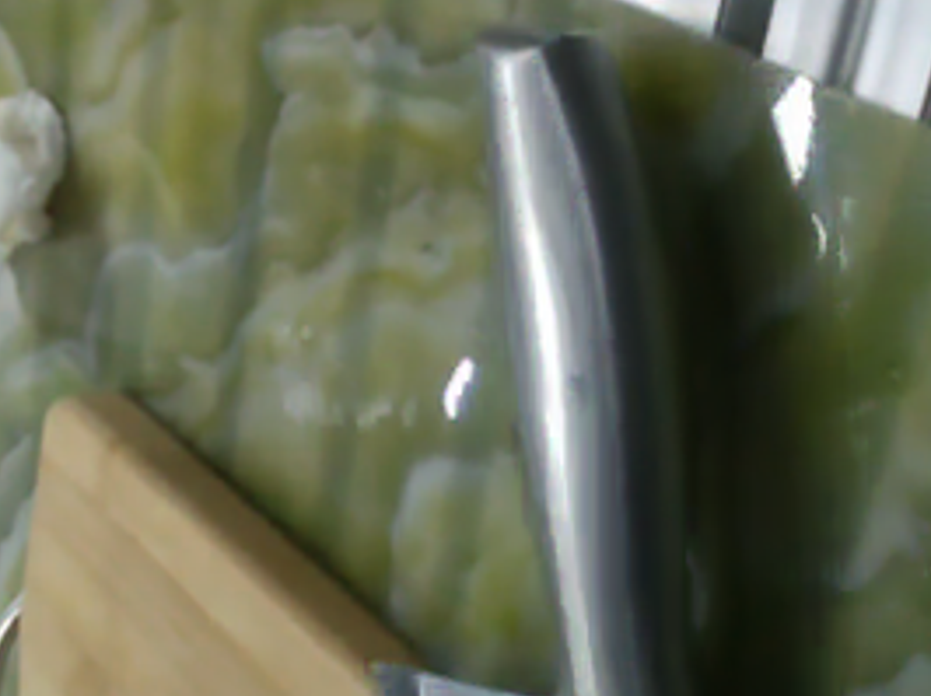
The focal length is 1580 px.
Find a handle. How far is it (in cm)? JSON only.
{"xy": [589, 313], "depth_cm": 21.2}
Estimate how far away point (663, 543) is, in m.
0.218
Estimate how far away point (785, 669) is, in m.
0.256
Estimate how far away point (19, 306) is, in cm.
41.3
